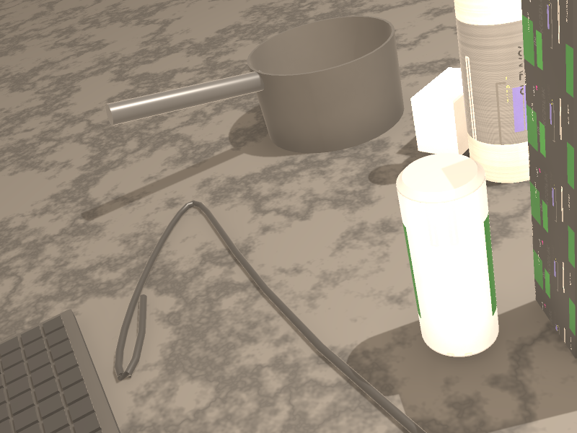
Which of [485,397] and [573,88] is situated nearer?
[573,88]

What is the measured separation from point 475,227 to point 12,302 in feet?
1.485

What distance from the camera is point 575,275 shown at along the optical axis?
1.316 ft

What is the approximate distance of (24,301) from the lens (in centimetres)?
64.5

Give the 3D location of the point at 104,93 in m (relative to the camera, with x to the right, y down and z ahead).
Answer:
(-0.296, -0.199, 1.096)

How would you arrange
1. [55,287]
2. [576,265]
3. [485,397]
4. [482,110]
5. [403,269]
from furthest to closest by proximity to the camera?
[55,287], [482,110], [403,269], [485,397], [576,265]

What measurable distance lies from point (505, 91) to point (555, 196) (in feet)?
0.651

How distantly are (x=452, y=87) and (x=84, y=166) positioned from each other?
18.70 inches

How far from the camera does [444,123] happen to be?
66.3 cm

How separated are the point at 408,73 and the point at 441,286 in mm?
513

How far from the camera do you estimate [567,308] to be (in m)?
0.427

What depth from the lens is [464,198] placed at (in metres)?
0.391

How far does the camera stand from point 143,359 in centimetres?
53.6

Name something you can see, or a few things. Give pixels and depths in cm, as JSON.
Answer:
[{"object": "block", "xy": [441, 115], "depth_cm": 66.0}]

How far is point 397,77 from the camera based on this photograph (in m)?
0.760

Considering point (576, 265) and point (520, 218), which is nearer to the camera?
point (576, 265)

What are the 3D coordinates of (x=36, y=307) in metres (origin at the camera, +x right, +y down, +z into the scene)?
(-0.234, 0.085, 0.631)

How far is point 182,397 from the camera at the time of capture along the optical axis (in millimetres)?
492
